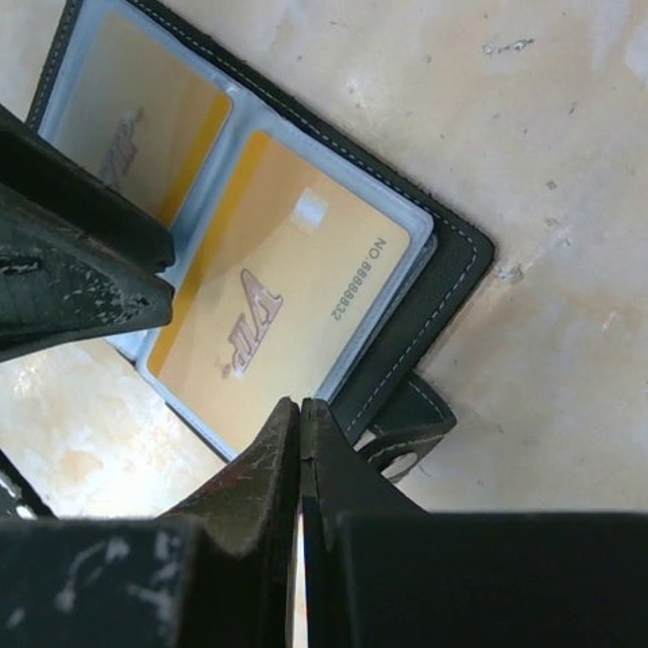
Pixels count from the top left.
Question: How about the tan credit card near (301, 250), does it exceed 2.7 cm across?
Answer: Yep

